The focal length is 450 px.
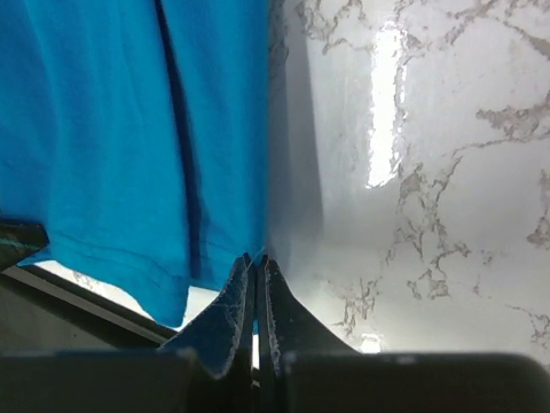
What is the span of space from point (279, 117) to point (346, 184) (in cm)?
3.1

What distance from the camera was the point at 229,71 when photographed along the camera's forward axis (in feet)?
0.463

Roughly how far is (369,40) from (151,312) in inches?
5.90

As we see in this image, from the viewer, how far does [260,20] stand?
5.22 inches

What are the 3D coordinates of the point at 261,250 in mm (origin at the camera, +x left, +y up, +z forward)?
(5, -16, 161)

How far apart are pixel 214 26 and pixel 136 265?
11.2 cm

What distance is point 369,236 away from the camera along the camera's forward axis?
142 millimetres

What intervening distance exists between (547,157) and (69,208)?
0.200 meters

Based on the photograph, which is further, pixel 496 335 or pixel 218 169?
pixel 218 169

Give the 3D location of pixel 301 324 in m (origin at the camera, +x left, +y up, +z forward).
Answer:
(-0.005, -0.024, 0.090)

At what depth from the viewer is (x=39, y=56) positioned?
203 millimetres

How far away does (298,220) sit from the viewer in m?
0.155

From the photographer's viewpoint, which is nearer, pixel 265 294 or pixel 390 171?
pixel 265 294

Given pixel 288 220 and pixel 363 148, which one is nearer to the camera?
pixel 363 148

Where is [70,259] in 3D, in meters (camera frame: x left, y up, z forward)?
(0.108, -0.028, 0.234)

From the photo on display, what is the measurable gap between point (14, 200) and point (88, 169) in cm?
6.4

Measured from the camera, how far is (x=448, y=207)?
0.126 meters

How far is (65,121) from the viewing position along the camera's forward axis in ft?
0.655

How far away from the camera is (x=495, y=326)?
0.128 m

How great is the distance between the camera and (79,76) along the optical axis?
0.188 metres

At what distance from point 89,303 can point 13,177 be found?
8.2cm

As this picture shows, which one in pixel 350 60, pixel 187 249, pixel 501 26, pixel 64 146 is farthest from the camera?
pixel 64 146

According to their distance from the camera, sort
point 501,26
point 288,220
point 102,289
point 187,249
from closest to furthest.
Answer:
point 501,26 → point 288,220 → point 187,249 → point 102,289
